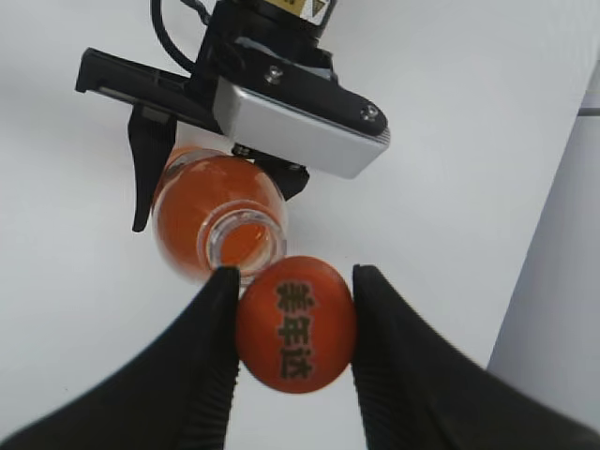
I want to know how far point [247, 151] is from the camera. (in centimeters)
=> 24.1 cm
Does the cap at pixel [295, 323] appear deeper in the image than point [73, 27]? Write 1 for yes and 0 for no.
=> 0
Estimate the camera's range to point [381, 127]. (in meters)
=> 0.197 m
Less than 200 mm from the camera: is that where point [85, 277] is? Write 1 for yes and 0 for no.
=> 0
